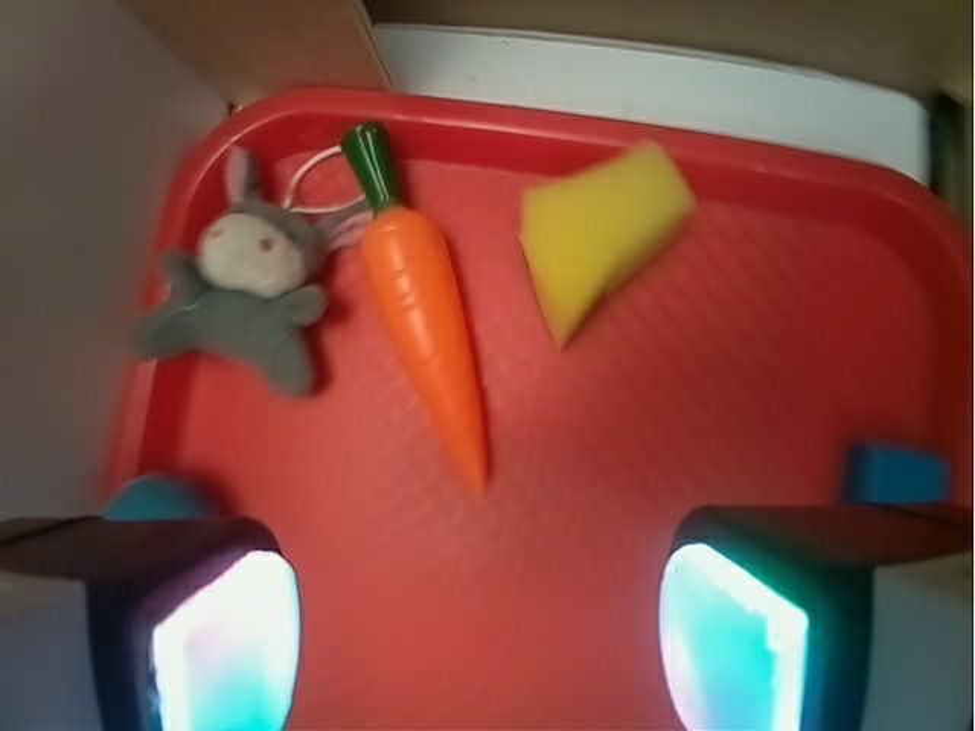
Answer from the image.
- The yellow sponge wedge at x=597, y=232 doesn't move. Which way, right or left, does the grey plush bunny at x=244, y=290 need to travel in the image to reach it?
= right
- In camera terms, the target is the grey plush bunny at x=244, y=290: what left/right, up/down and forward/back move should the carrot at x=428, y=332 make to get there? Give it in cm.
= left by 6.1 / up by 1.4 / back by 0.2
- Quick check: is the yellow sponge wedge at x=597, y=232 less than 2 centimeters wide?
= Nope.
